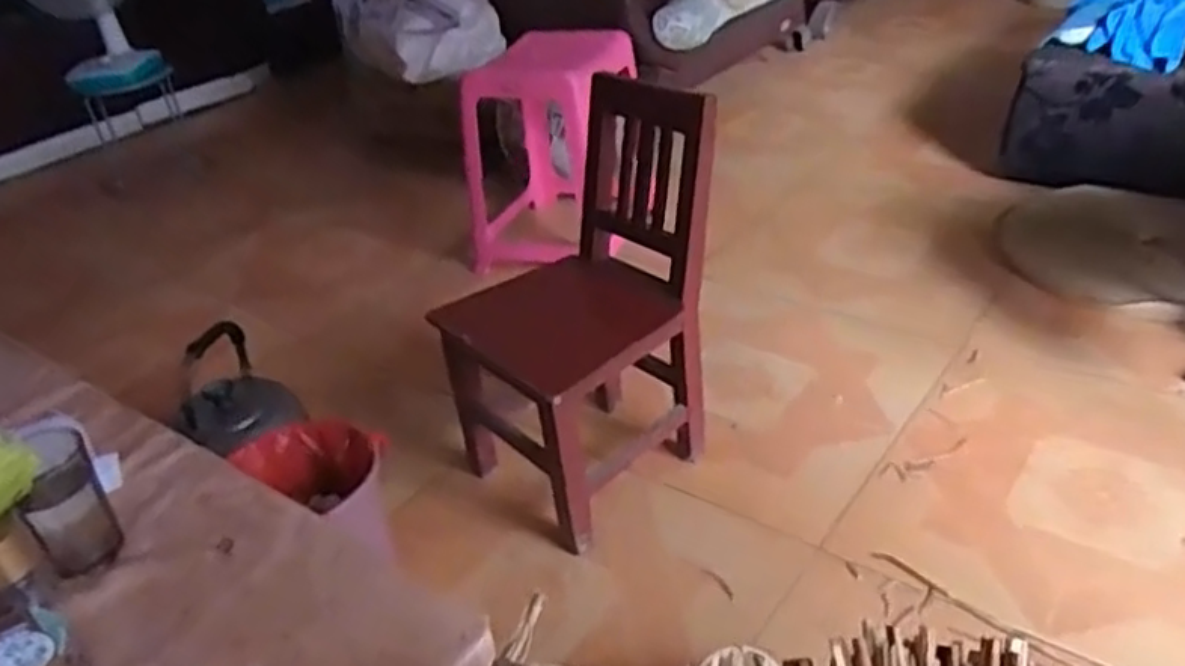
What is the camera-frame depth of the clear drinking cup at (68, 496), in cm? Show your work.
Edge pixels: (32, 423), (89, 570)
Physical span parallel to the image plane: about 12.9 cm
Apparent span = sqrt((89 - 32)^2 + (570 - 423)^2) = 158 px
Focal length: about 890 px
Depth = focal length * physical span / apparent span = 890 * 12.9 / 158 = 72.7 cm
